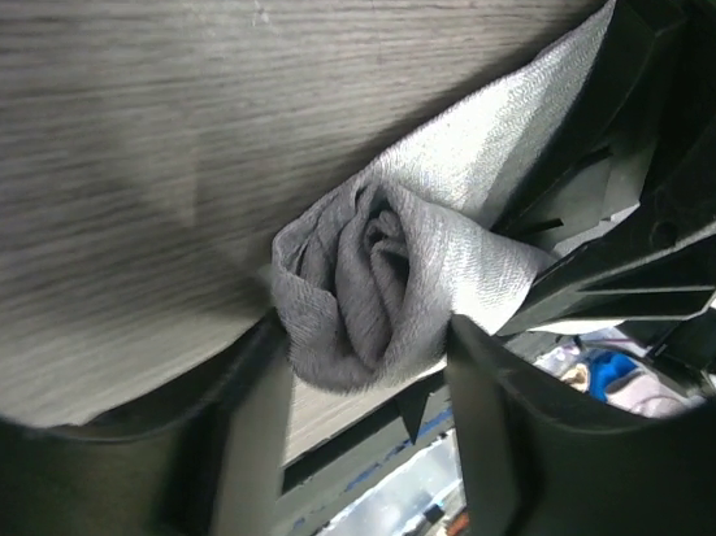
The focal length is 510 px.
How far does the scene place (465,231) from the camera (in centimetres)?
14.6

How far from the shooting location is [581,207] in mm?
199

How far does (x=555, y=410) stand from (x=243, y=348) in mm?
63

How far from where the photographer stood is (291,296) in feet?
0.423

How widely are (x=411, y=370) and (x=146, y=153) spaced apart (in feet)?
0.281

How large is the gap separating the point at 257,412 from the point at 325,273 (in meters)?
0.052

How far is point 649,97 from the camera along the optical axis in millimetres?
159

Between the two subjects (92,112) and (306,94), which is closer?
(92,112)

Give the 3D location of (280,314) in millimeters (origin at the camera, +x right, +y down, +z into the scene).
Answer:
(-20, 12, 132)

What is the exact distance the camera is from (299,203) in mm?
126

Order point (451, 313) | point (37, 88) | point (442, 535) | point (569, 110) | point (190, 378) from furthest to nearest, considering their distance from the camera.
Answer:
point (442, 535)
point (569, 110)
point (451, 313)
point (190, 378)
point (37, 88)

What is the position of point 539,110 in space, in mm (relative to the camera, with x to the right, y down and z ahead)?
(61, -52, 166)

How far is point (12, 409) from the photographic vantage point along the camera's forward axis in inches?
4.38

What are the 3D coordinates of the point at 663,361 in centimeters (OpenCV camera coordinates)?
(30.4, 9.3, 49.2)

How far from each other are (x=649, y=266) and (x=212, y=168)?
0.496ft

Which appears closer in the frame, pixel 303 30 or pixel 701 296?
pixel 303 30

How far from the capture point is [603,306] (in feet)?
0.638

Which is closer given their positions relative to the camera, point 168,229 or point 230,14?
point 230,14

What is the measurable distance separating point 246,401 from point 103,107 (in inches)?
2.05

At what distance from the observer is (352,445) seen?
12.00 inches

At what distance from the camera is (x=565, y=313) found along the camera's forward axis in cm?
19.5

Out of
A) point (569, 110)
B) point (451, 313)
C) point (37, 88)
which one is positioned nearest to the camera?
point (37, 88)

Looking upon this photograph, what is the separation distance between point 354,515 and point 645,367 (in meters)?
0.328
